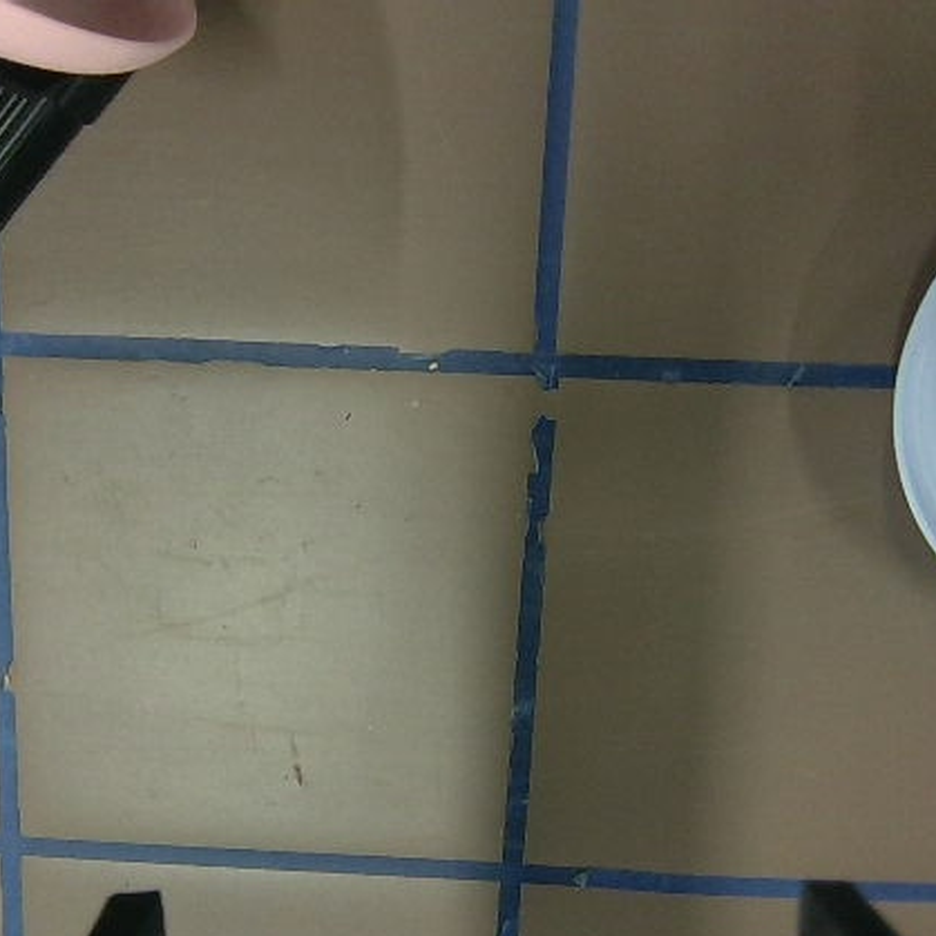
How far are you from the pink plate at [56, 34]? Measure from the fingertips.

0.266 m

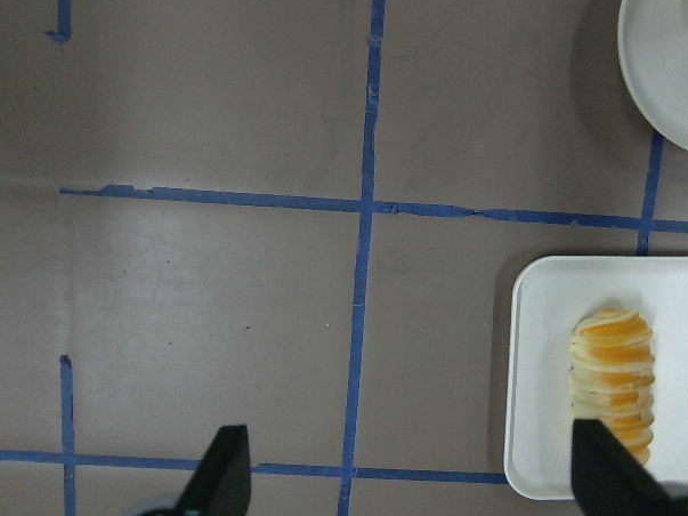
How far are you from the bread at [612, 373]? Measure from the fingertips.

0.323 m

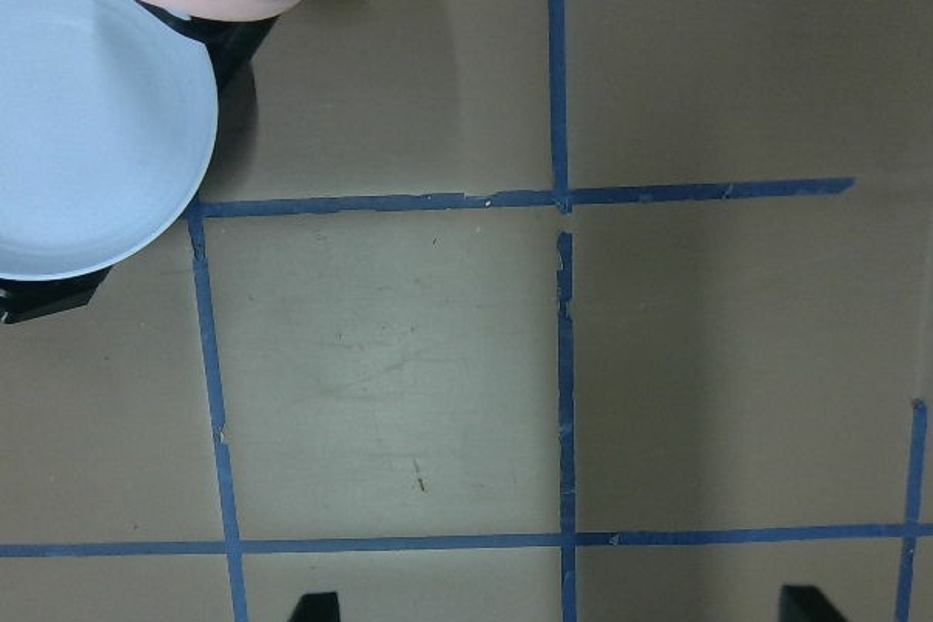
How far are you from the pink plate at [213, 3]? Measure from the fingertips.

0.302 m

